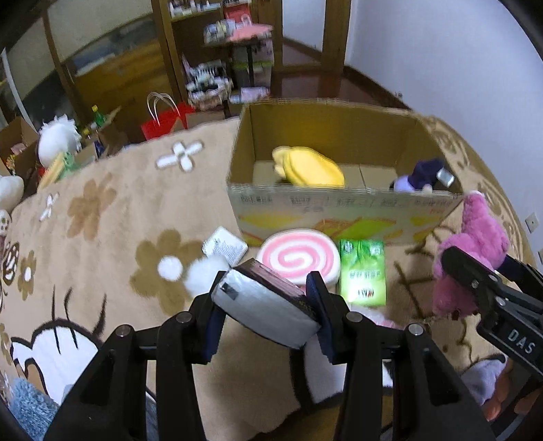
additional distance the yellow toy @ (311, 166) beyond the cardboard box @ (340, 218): 6.1 centimetres.
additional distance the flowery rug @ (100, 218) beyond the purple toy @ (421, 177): 9.1 centimetres.
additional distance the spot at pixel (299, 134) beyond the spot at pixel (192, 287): 8.7 centimetres.
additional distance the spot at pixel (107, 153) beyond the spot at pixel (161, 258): 37.2 centimetres.
